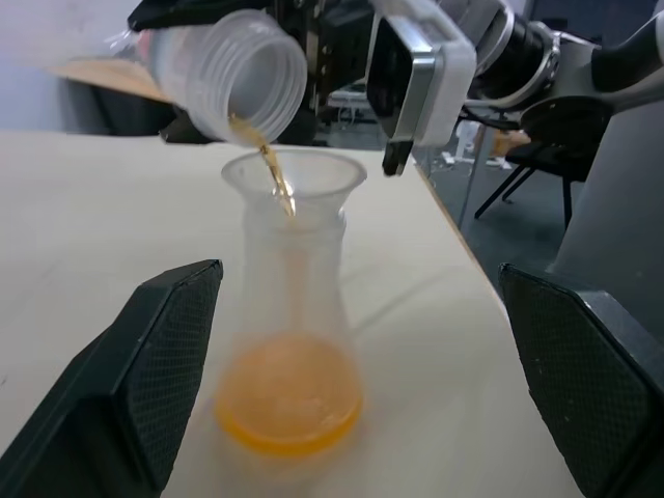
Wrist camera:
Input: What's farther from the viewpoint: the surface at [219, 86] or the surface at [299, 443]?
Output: The surface at [299, 443]
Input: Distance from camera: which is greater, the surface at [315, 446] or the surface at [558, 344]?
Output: The surface at [315, 446]
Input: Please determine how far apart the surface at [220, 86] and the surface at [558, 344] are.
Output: 13.7 centimetres
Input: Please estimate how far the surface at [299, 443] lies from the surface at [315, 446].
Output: 0.9 centimetres
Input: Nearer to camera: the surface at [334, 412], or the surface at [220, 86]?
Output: The surface at [220, 86]
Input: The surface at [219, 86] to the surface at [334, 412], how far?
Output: 17.9 centimetres
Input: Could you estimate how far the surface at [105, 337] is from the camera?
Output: 6.3 centimetres
